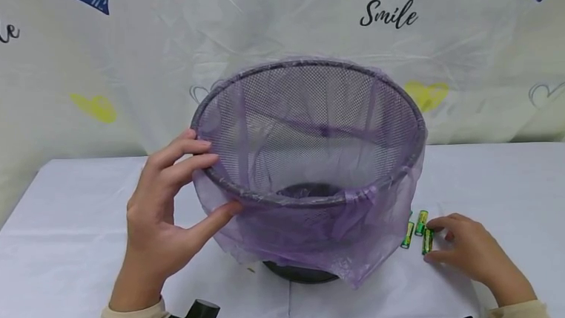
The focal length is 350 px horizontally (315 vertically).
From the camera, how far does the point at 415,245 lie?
51.2 centimetres

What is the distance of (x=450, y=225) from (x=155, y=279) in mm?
378

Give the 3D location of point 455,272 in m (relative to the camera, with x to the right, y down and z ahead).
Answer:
(0.253, 0.184, 0.476)

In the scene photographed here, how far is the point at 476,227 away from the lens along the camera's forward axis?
43.5 centimetres

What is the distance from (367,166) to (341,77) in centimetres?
13.5

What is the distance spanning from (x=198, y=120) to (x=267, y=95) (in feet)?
0.374

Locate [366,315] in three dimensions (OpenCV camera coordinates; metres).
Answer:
(0.114, 0.235, 0.454)

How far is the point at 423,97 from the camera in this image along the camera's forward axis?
23.97 inches

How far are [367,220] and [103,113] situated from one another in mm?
545

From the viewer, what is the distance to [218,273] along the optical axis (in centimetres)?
52.8

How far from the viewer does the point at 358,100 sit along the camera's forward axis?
17.23 inches

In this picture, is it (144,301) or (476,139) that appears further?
(476,139)

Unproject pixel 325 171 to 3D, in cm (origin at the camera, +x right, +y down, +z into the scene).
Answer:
(6.9, 2.1, 54.0)

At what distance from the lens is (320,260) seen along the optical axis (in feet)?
1.118

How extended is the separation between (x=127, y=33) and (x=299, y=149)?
30.4 cm

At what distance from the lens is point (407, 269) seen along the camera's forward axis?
49.3 cm

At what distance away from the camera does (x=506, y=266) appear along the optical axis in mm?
396

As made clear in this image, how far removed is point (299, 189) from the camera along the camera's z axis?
57.3 cm

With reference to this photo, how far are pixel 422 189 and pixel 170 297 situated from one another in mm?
447
